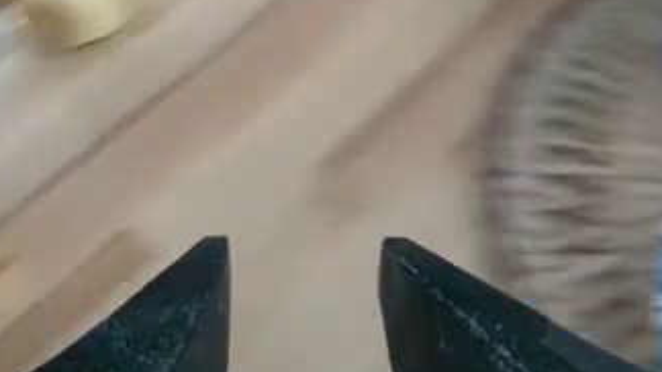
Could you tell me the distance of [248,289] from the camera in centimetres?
32.7

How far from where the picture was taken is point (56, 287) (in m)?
0.317

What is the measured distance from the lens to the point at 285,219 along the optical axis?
34.5 centimetres

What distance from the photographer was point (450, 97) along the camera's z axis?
386 mm

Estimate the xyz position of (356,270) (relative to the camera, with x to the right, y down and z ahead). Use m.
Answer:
(0.011, 0.042, 0.337)

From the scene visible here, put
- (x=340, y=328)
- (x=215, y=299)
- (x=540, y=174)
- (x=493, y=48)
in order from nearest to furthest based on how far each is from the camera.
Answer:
(x=215, y=299), (x=340, y=328), (x=540, y=174), (x=493, y=48)

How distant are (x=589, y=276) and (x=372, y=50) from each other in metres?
0.168

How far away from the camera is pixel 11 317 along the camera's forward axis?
0.308 meters

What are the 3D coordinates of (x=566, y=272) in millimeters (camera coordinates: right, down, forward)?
(113, 42, 342)

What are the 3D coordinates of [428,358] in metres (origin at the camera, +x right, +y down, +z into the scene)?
(0.012, 0.022, 0.088)

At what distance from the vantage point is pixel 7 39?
14.55 inches

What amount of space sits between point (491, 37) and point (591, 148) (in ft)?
0.287

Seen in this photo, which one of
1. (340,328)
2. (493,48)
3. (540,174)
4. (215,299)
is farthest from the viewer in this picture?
(493,48)

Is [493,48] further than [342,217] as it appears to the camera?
Yes

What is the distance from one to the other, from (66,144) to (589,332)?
281 mm

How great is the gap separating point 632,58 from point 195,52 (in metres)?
0.255

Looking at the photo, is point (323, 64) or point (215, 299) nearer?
point (215, 299)

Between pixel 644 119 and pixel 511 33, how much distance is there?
0.087 meters

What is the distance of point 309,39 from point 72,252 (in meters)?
0.182

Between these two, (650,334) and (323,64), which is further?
(323,64)

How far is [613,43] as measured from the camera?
1.337 ft

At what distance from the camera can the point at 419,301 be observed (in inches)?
3.53

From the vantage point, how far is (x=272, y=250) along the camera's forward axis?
0.337 metres
